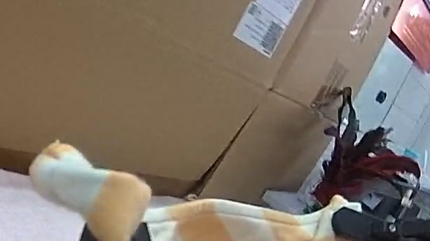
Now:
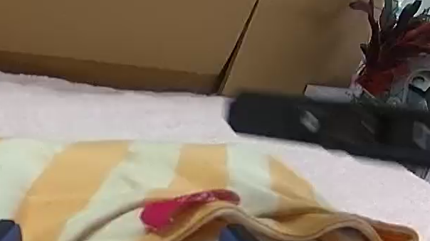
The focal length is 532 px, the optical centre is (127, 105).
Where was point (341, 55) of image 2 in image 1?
[298, 163]
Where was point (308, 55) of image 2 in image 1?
[274, 165]
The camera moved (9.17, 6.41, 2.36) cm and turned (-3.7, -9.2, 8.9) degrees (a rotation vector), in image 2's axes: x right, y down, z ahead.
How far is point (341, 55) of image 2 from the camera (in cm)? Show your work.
Match in image 1: (298, 163)
Lens distortion: too large to triangulate
Depth ≈ 73.2 cm
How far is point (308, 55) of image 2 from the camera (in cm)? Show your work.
Match in image 1: (274, 165)
Lens distortion: too large to triangulate
Depth ≈ 67.2 cm
